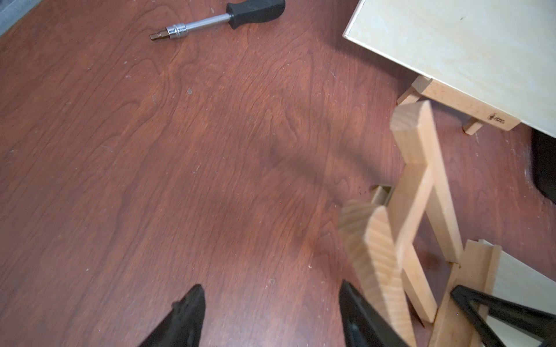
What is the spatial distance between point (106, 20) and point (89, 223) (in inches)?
7.91

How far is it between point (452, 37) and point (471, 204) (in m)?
0.24

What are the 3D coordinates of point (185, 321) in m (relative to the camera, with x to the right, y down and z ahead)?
(-0.033, 0.050, 0.072)

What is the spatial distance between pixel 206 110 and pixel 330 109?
16.5 cm

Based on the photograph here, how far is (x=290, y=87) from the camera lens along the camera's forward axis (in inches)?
10.20

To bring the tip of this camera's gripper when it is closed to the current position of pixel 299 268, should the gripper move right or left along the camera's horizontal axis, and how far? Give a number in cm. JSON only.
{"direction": "right", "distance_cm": 2.7}

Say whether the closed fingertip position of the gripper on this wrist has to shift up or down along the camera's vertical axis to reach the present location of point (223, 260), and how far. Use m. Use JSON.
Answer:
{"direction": "down", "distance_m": 0.025}

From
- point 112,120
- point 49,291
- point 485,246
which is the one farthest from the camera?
point 485,246

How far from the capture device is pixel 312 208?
0.23m

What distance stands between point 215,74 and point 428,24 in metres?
0.26

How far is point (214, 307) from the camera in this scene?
0.18m

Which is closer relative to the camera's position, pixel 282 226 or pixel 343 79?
pixel 282 226

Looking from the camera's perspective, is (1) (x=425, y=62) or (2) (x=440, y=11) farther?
(1) (x=425, y=62)

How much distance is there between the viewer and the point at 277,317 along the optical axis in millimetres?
191

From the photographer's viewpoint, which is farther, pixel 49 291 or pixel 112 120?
pixel 112 120

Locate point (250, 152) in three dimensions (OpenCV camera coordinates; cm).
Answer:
(-2.6, -2.6, 22.2)

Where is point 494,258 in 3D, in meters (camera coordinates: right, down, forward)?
(0.251, 0.086, 0.220)

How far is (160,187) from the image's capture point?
18.7 centimetres

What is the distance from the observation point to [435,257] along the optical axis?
0.27 metres

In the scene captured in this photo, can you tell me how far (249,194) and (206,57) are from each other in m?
0.16

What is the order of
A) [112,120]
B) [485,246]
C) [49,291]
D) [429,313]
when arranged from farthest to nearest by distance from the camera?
[485,246], [429,313], [112,120], [49,291]

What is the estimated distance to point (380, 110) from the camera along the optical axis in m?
0.30

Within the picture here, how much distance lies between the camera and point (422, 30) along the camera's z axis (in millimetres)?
231

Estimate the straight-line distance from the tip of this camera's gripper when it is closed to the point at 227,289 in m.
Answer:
0.11

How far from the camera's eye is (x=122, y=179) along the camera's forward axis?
0.18m

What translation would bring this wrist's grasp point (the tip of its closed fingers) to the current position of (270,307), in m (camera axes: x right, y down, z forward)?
(-0.004, 0.070, 0.096)

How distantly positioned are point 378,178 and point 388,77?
17.2 centimetres
